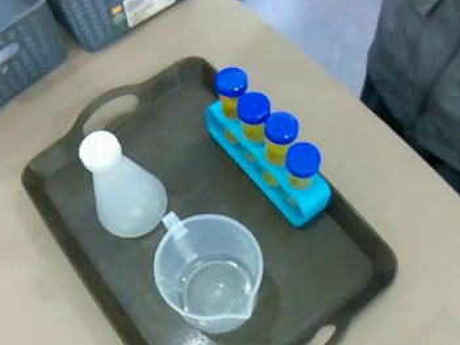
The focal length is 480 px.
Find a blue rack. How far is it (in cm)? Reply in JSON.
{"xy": [300, 205], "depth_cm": 48.7}
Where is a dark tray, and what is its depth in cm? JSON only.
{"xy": [326, 268], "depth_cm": 51.9}
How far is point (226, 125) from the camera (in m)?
0.525
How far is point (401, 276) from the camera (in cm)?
51.2
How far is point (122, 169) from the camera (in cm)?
45.4
